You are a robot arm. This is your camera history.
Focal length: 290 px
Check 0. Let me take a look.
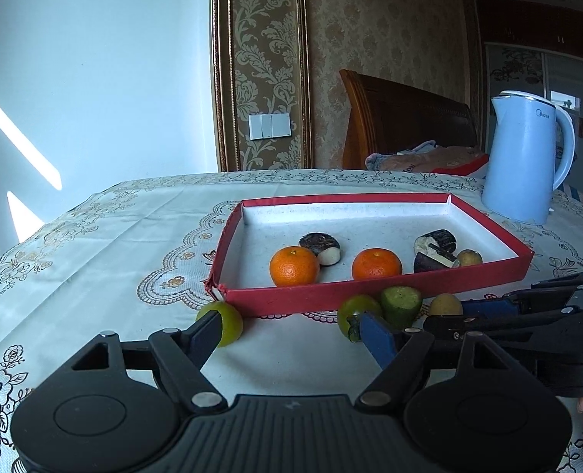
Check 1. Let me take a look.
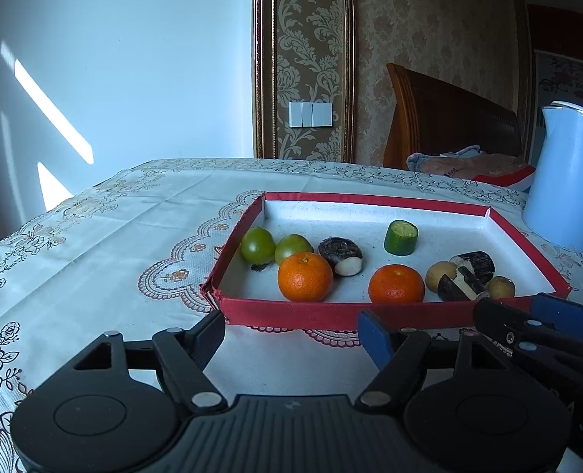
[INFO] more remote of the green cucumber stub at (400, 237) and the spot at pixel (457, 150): the spot at pixel (457, 150)
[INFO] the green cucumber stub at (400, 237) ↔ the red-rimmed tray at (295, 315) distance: 14.5 cm
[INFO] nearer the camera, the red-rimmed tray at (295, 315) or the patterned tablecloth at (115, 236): the red-rimmed tray
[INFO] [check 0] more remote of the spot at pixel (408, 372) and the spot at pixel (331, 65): the spot at pixel (331, 65)
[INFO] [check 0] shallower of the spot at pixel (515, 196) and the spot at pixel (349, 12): the spot at pixel (515, 196)
